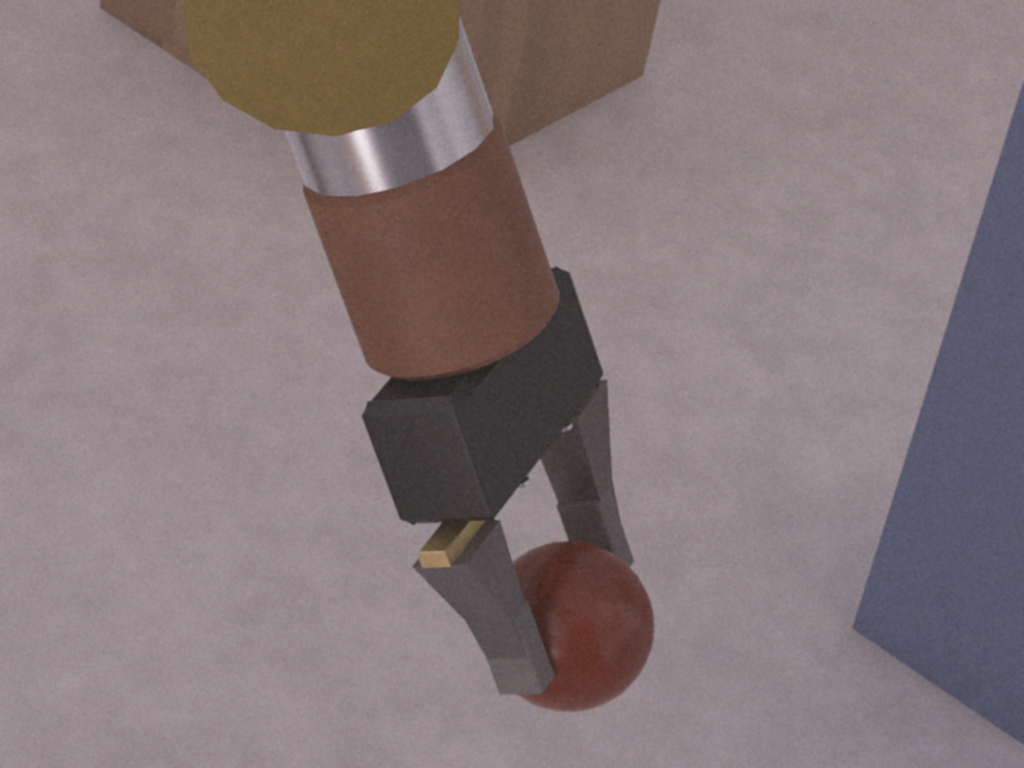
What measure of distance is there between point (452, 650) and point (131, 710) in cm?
30.1

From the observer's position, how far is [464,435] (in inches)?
41.67

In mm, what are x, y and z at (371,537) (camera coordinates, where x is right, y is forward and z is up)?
(-128, 3149, -140)

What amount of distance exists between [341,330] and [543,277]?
231.2 centimetres

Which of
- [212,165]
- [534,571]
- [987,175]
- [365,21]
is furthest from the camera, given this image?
[987,175]

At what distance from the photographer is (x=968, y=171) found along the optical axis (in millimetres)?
3791

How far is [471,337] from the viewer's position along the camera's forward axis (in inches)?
41.76

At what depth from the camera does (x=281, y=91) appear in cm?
102.0

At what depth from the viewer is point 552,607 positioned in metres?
1.115

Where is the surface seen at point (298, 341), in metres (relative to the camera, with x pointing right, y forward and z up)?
(-0.208, 3.355, 0.041)

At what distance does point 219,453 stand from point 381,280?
7.101 feet

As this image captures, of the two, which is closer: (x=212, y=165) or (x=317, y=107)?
(x=317, y=107)

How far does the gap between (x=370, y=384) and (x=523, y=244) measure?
2.261 meters

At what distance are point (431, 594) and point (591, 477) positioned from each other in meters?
1.966

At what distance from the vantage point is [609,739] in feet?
9.826

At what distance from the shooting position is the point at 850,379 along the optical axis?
3.458 meters

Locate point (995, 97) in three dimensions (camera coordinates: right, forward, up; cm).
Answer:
(55.0, 391.9, 32.6)

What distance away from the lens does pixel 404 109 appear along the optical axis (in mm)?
1024

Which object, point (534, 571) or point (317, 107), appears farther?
point (534, 571)

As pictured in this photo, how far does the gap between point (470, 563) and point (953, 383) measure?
193.0 centimetres

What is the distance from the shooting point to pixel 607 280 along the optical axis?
351.9cm

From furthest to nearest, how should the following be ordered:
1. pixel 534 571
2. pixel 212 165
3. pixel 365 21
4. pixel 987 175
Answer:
pixel 987 175 > pixel 212 165 > pixel 534 571 > pixel 365 21

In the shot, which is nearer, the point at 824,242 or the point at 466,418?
the point at 466,418
